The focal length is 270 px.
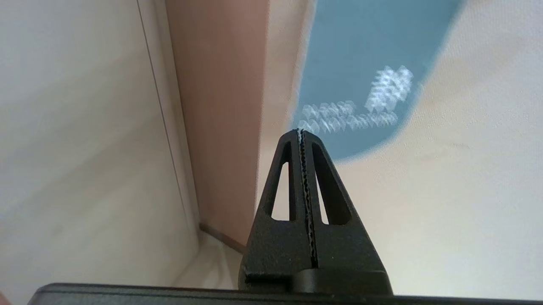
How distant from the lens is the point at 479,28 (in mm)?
177

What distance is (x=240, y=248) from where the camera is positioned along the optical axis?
989 millimetres

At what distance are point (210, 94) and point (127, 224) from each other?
350mm

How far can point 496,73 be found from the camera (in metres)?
0.188

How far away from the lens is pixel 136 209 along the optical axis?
24.79 inches

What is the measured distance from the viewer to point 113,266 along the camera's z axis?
61.7 cm

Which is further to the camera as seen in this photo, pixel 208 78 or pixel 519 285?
pixel 208 78

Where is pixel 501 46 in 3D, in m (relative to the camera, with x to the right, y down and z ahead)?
(0.153, -0.071, 0.178)

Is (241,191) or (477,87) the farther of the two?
(241,191)

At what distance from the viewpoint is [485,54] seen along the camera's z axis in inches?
7.26

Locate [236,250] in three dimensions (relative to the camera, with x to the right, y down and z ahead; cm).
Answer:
(-12.4, 35.7, 100.4)

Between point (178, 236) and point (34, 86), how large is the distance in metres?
0.596

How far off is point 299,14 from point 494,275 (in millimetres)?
313

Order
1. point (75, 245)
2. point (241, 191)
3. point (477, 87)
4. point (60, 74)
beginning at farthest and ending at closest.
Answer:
point (241, 191)
point (75, 245)
point (60, 74)
point (477, 87)

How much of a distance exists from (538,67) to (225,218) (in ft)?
2.838

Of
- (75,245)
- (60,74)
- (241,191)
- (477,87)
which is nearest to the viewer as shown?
(477,87)

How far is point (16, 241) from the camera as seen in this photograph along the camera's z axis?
0.421 metres

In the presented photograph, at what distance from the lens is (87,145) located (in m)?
0.475

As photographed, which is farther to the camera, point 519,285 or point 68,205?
point 68,205

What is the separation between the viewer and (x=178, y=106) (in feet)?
2.120

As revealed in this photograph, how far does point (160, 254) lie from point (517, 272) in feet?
2.541

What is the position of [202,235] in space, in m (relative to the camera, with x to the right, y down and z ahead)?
(-0.262, 0.314, 1.043)
